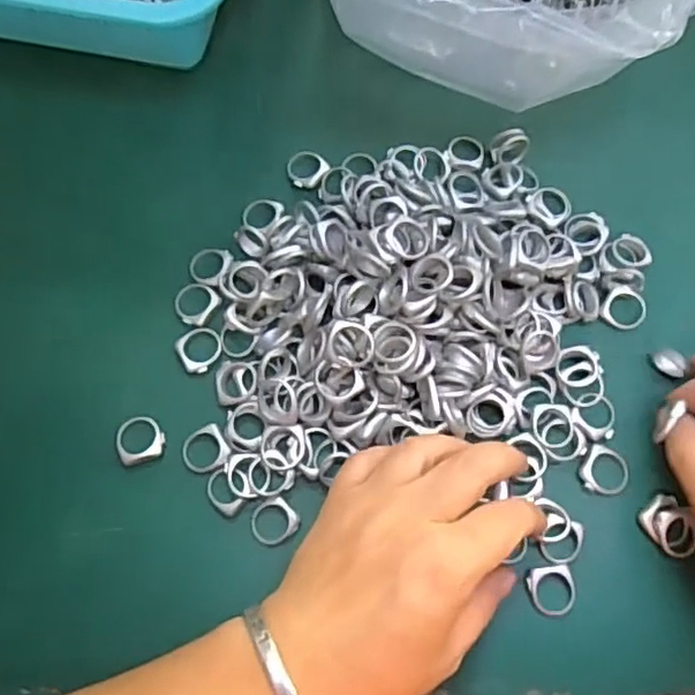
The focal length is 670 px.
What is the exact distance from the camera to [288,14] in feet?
1.366

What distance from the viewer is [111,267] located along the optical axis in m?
0.363

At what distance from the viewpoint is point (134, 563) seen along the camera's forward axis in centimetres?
31.9

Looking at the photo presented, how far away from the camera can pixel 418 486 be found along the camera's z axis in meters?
0.282

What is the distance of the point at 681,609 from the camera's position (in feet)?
1.030

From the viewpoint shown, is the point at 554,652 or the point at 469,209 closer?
the point at 554,652

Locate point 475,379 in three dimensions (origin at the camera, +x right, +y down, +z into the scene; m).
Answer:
(0.062, 0.016, 0.327)

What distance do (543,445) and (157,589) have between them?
0.195 metres

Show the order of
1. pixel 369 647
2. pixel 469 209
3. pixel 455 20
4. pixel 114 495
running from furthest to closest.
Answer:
pixel 469 209 → pixel 114 495 → pixel 455 20 → pixel 369 647

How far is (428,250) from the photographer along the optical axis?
0.333 meters

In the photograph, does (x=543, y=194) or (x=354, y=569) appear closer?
(x=354, y=569)

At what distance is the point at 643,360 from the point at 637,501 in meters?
0.074

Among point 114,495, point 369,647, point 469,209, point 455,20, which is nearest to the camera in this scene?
point 369,647

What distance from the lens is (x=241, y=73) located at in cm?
40.1

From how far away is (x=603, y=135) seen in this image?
40.5cm

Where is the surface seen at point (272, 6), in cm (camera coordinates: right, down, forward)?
(-4.7, -21.3, 41.8)

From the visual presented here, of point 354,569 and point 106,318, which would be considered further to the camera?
point 106,318

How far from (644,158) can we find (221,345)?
27.3 cm

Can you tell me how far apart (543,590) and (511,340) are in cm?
12.0

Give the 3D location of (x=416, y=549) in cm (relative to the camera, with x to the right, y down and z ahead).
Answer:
(2.7, 7.9, 26.4)

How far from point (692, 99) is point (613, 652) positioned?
0.326 meters

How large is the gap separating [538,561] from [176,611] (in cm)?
17.0

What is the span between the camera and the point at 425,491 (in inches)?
11.02
